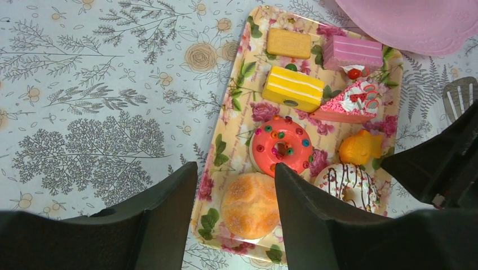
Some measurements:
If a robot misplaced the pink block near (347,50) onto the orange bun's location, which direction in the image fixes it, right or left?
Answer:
Right
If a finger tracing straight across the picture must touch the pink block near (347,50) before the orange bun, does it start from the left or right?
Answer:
Right
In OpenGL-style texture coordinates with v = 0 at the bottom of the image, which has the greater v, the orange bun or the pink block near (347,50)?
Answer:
The pink block
